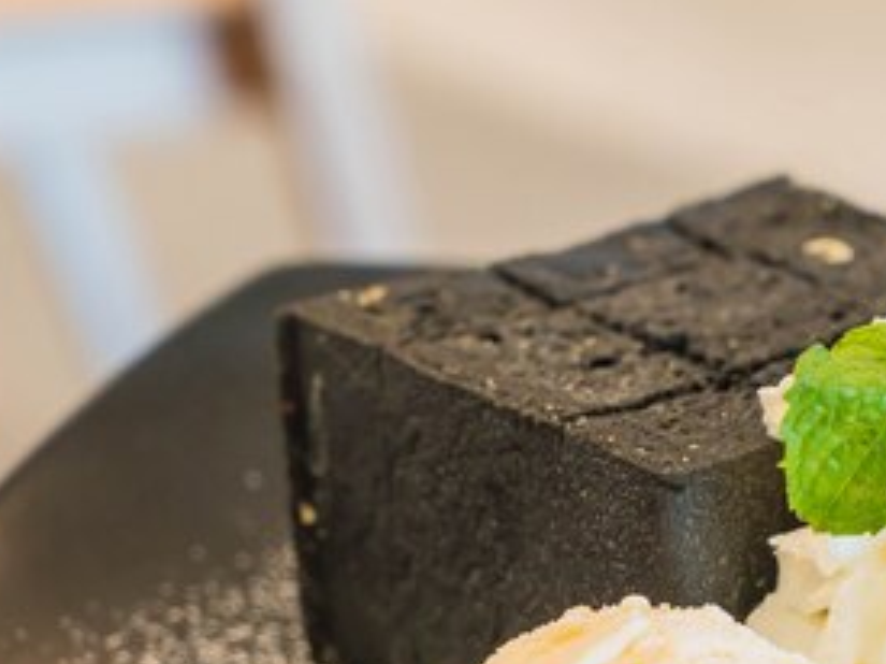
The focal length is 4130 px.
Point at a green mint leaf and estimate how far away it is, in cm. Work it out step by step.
Location: (848, 449)
Opposite edges: (816, 349), (871, 533)
Span in the image = sqrt((871 - 816)^2 + (533 - 349)^2) = 192 px
Actual span: about 2.2 cm
Depth = focal length * actual span / span in the image = 4130 * 2.2 / 192 = 47.3 cm
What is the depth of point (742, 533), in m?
0.498
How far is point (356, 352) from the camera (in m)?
0.536
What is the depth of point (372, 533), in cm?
54.9
